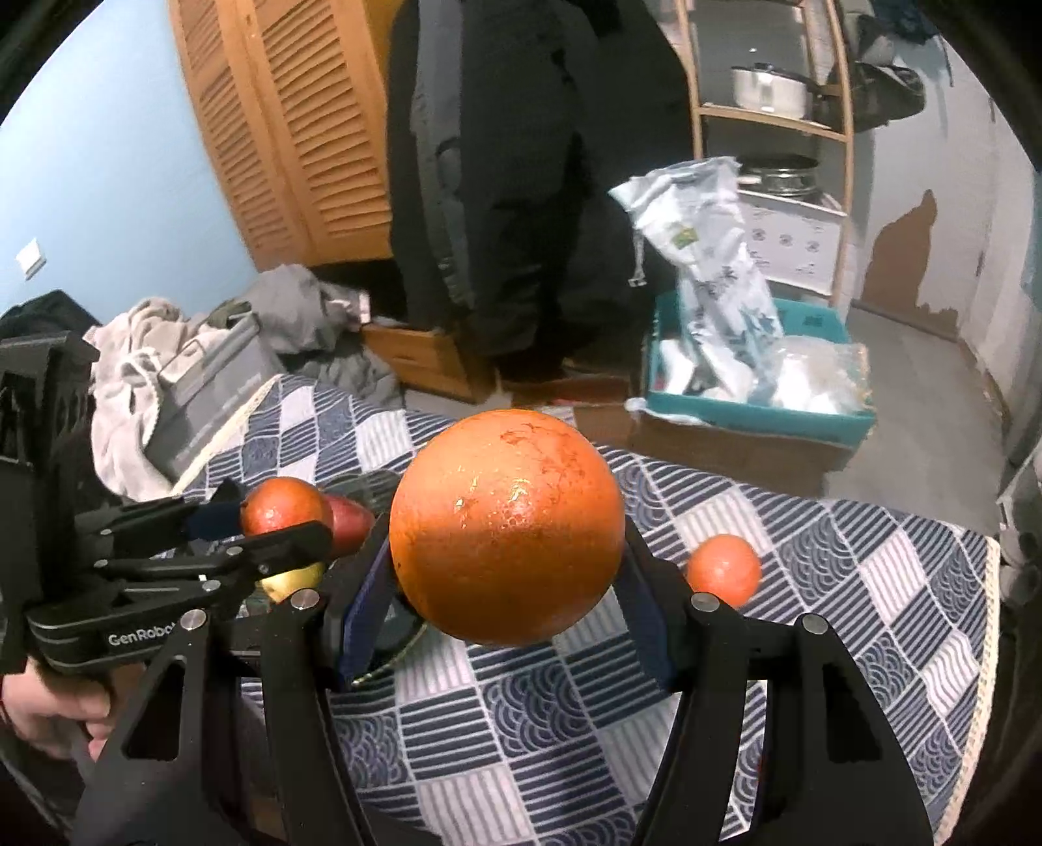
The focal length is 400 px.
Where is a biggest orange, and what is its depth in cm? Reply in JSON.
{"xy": [508, 518], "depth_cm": 8.2}
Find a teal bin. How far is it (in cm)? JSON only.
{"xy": [801, 318], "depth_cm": 55.3}
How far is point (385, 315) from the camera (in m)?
1.10
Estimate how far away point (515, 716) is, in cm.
25.3
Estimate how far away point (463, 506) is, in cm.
8.5
